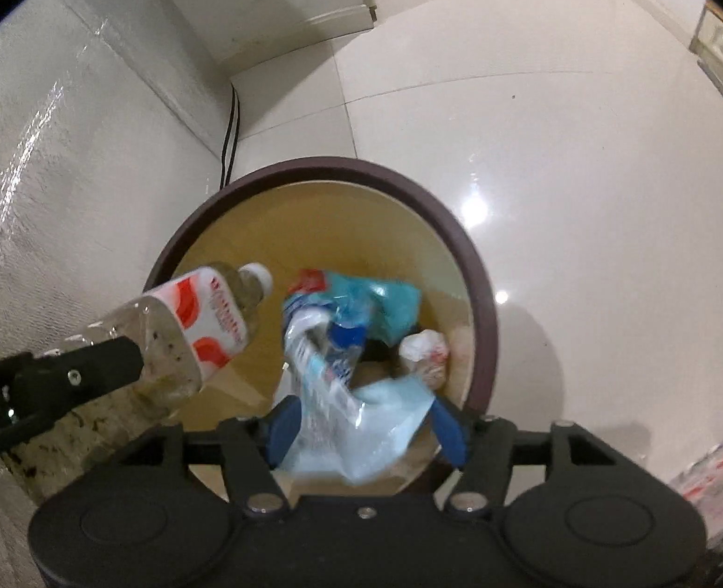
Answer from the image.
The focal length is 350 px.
- Is the surface at (394,19) more than 100 cm from where the picture was taken?
= no
- how far away is the surface at (106,164) from the camera in this shot
Give it in centimeters.
= 30.2
- Next, the distance between the surface at (162,445) and the surface at (565,57). Give it in centimeters.
= 90.5
- distance from camera to the surface at (170,144)? Give it in centimeters.
= 42.6
- which is nearer, the surface at (272,132) or the surface at (162,445)
= surface at (162,445)
- Tell me if the surface at (565,57) is farther away than the surface at (114,364).
= yes
- What distance separates the surface at (114,364) from the surface at (272,132)? Give it in centimeters.
= 63.6
- How far are the surface at (106,164) and the surface at (170,144) from each other? Give it in centimeters.
= 14.3
